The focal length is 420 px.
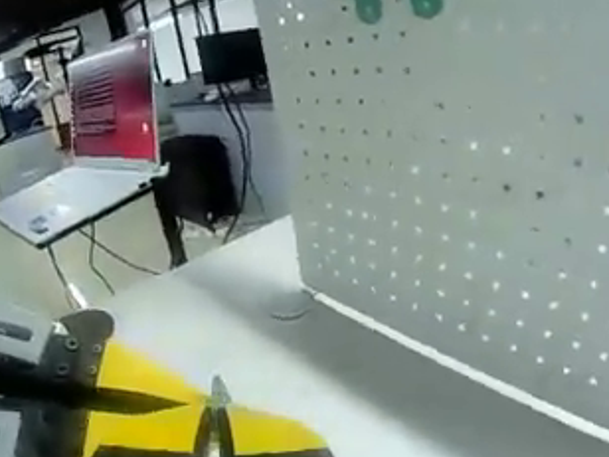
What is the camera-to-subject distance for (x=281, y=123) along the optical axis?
42.3cm

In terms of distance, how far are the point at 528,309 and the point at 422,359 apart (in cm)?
12.9

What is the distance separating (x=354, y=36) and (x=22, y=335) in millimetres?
304

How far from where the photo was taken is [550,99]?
220mm

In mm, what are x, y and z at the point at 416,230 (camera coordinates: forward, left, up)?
(346, -95, -2)

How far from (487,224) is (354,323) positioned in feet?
0.660

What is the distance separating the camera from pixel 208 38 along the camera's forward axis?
101.06 inches

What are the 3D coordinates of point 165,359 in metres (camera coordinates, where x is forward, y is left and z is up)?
(0.416, 0.144, -0.142)

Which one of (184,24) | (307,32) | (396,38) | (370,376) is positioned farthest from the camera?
(184,24)

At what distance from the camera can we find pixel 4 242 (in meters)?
2.885

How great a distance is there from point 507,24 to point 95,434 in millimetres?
292

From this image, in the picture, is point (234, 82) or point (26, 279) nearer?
point (26, 279)

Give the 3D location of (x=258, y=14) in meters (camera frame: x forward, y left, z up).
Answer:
(0.374, 0.038, 0.210)

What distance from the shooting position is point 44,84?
3.642 meters

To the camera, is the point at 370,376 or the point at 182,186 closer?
the point at 370,376

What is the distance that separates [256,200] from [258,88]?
0.795 metres

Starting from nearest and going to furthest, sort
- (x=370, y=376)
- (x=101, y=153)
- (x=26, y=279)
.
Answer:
(x=370, y=376)
(x=101, y=153)
(x=26, y=279)

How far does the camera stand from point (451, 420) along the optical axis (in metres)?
0.309

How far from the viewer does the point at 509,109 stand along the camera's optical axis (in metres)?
0.245

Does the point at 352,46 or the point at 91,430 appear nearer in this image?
the point at 91,430

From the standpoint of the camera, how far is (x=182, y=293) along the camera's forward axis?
0.534 metres

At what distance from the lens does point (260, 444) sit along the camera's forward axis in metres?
0.083

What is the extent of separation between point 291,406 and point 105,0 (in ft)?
2.093
